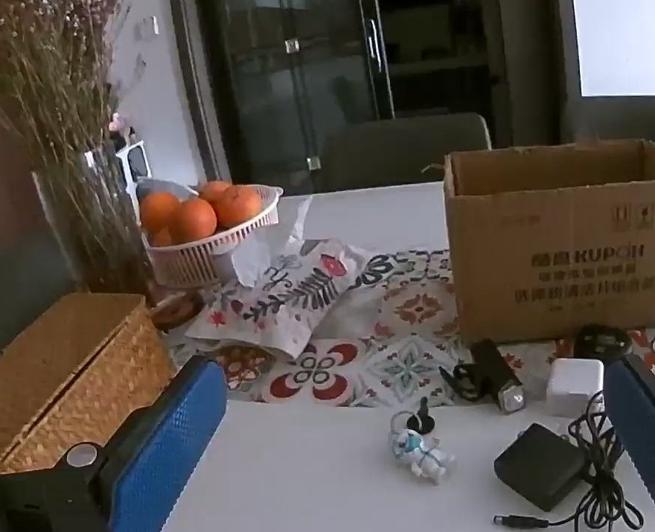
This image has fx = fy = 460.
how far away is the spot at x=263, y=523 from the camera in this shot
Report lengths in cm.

30.0

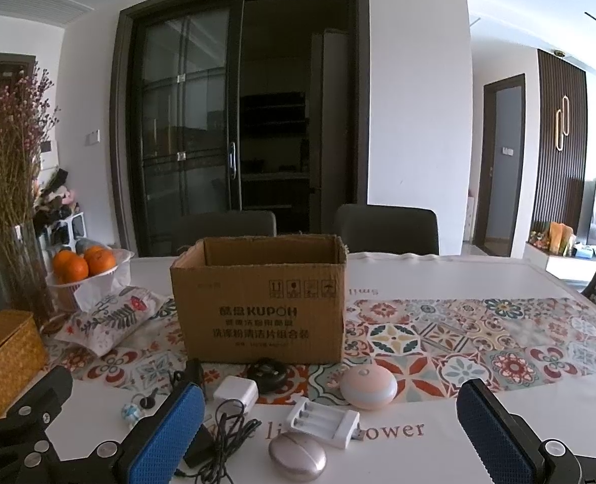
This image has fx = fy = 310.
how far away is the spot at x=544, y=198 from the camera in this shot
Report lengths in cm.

222.0

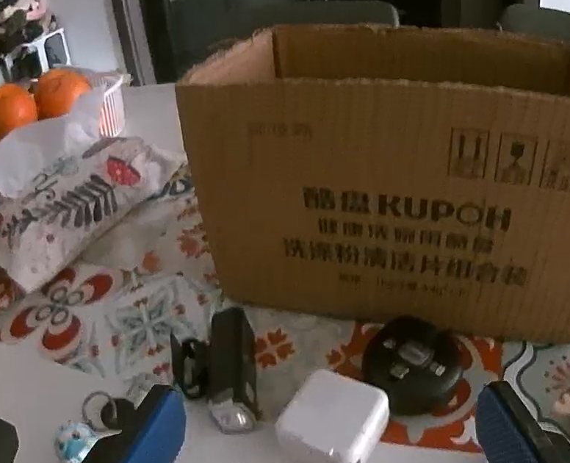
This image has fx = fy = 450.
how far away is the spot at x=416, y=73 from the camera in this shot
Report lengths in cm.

30.3

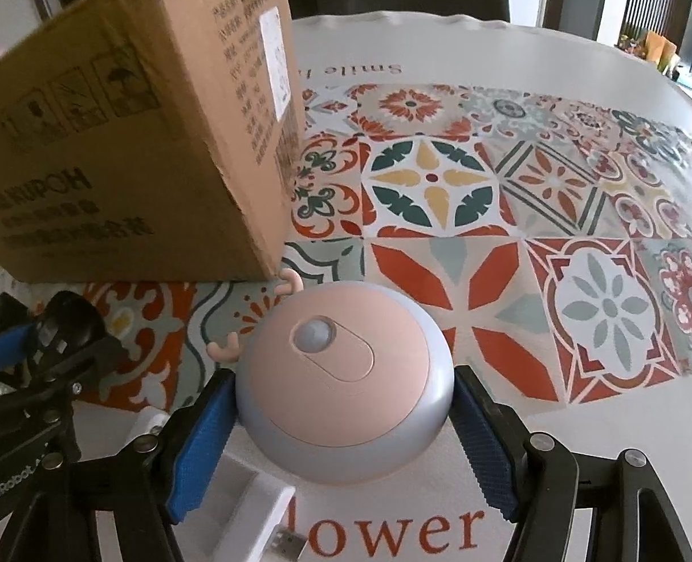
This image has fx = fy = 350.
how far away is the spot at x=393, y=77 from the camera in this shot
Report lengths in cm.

30.1

